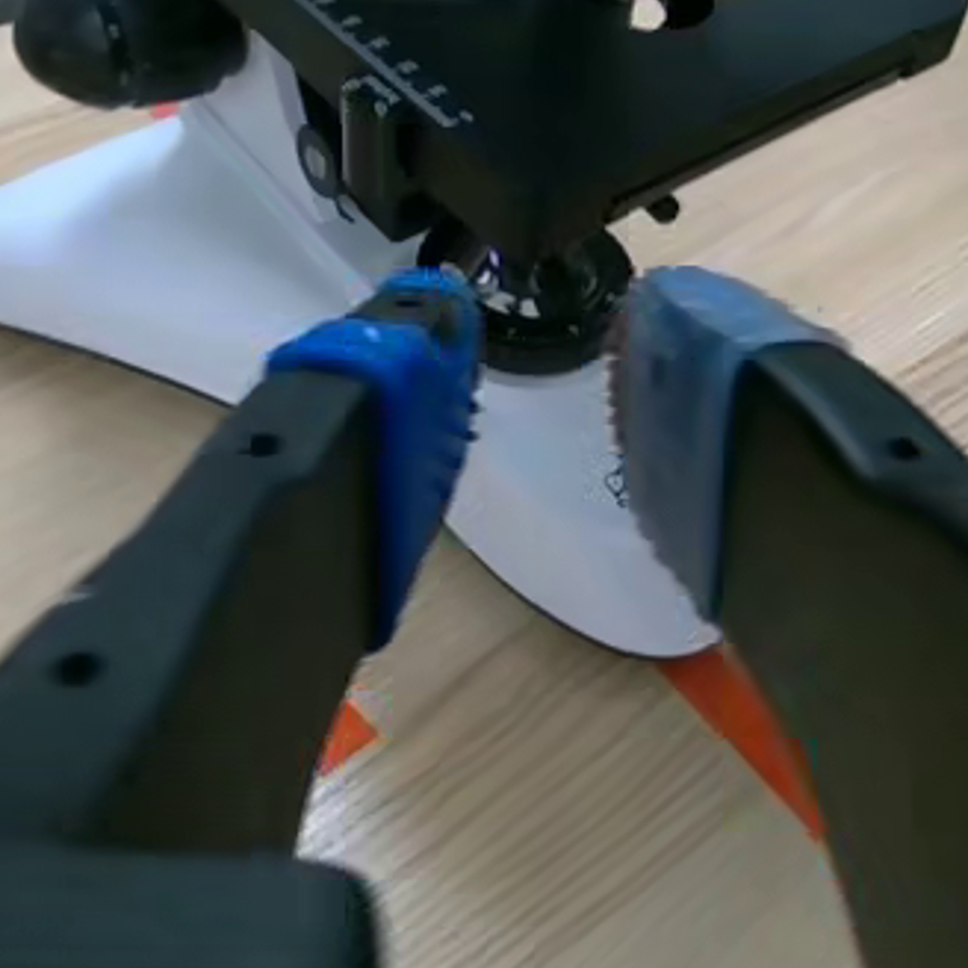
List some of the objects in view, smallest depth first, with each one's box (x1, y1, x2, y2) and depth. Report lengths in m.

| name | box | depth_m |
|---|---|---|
| orange tape | [319, 702, 378, 773] | 0.328 |
| orange tape | [658, 649, 823, 841] | 0.346 |

